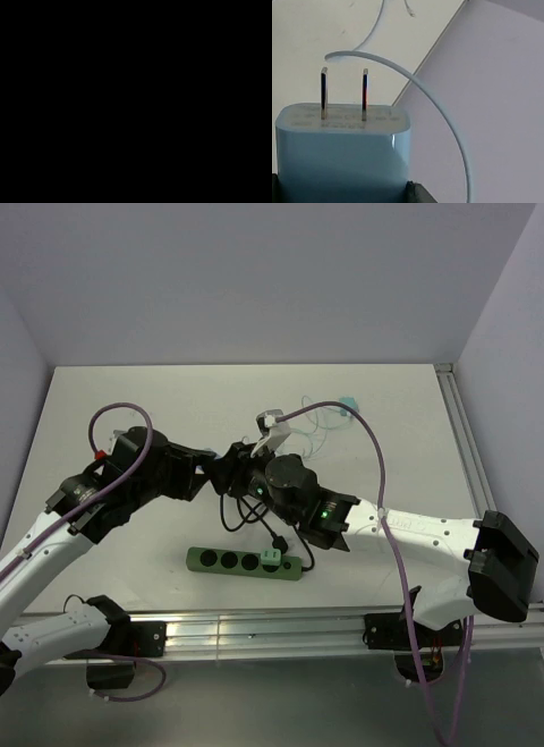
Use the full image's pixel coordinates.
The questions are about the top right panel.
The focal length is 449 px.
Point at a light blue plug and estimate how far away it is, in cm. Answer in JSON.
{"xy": [342, 166], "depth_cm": 13.3}
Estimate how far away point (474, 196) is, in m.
0.803
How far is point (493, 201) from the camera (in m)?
0.791
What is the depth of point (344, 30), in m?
0.582
